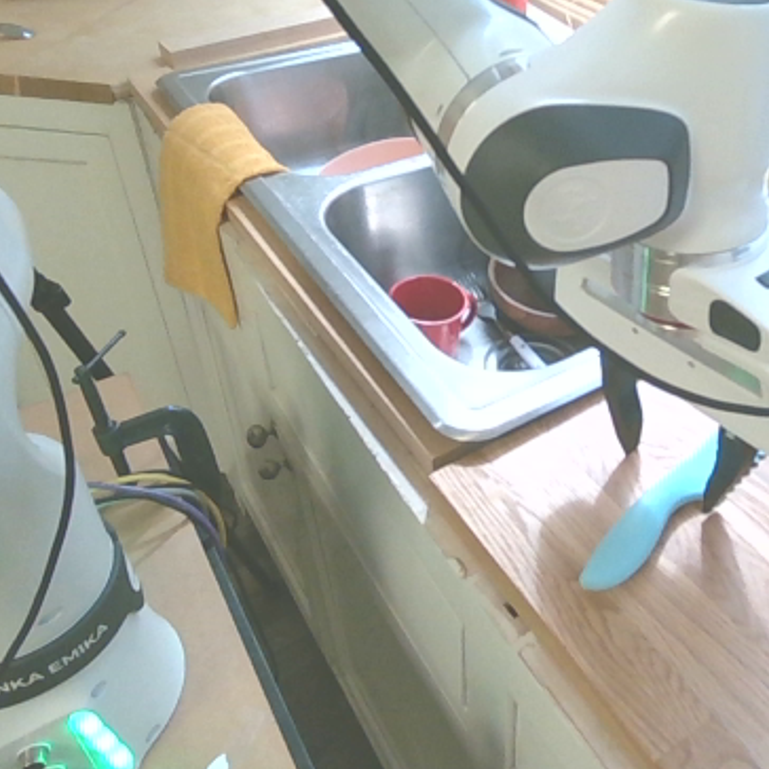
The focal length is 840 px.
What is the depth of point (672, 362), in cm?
51.0
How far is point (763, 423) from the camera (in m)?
0.47
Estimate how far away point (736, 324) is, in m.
0.43
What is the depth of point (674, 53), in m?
0.37
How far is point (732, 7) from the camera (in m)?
0.36
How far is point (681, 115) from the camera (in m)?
0.38
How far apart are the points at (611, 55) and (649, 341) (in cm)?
20.5
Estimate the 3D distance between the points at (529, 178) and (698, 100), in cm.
8.8
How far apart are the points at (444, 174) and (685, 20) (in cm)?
12.9
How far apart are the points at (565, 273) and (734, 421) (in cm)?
14.5
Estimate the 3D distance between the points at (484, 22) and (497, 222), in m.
0.13
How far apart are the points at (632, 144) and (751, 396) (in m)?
0.18
